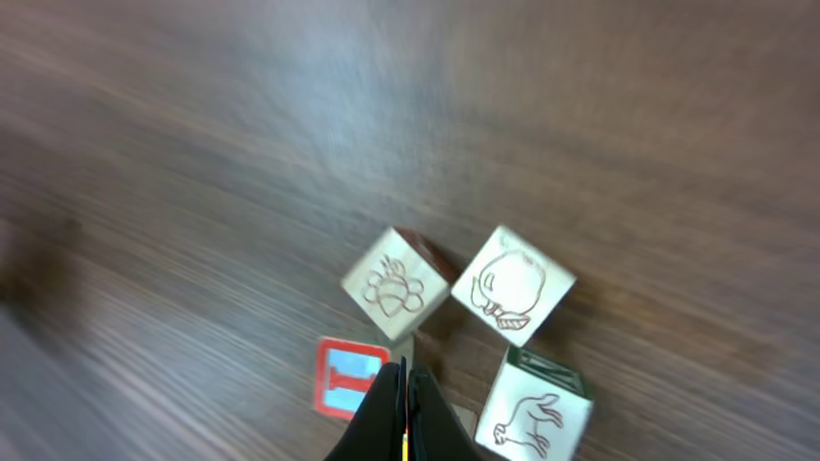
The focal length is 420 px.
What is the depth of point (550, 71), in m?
0.165
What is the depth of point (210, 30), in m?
0.219
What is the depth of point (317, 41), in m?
0.199
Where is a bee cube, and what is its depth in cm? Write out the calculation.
Pixel: (397, 282)
Opposite edges: (369, 251), (430, 313)
Apparent span = sqrt((430 - 369)^2 + (313 - 251)^2) = 87 px
True span ≈ 3.2 cm
Distance = focal length * true span / apparent span = 420 * 3.2 / 87 = 15.4 cm
